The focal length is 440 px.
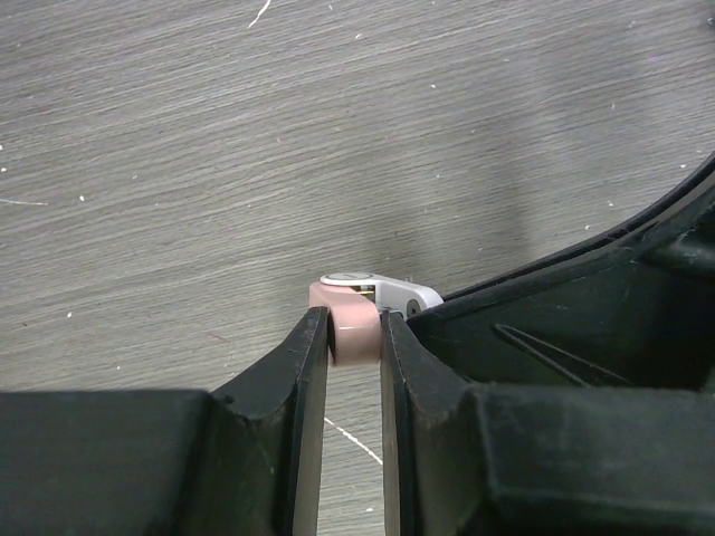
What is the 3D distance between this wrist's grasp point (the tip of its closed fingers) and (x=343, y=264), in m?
0.11

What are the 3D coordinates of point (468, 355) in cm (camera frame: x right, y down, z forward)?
(3.4, 2.6, 13.3)

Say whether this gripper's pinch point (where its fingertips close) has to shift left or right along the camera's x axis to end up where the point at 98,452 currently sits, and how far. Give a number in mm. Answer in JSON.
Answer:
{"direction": "left", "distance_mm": 17}

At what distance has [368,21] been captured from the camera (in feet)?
0.85

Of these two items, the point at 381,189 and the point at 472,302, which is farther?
the point at 381,189

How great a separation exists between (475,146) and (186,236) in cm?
18.0

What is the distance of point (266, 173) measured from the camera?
0.858ft

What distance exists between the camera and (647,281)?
10.2 centimetres

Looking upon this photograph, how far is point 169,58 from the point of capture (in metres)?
0.27

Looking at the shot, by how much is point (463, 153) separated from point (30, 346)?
290 mm

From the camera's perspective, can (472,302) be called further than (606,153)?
No

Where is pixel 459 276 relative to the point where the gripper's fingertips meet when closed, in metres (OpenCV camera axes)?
(0.061, -0.013, 0.103)

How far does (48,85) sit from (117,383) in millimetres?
192

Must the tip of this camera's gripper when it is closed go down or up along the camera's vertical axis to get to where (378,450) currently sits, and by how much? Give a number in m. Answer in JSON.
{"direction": "down", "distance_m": 0.088}

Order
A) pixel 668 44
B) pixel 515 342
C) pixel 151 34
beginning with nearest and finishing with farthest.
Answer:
1. pixel 515 342
2. pixel 668 44
3. pixel 151 34

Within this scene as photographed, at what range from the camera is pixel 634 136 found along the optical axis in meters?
0.25

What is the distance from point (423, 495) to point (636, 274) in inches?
3.09

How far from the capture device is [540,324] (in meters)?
0.12

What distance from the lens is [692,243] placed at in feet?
0.30

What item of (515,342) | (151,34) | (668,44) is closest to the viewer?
(515,342)

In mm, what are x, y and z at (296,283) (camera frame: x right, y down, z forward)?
(-36, 8, 259)

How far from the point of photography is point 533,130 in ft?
0.82

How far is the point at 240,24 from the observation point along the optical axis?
26.4 centimetres

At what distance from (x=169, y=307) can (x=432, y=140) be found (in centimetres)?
18.7

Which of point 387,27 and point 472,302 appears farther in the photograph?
point 387,27

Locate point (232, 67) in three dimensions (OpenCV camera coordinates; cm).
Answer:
(-7.6, -12.3, 26.4)

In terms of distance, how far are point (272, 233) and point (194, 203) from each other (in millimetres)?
51
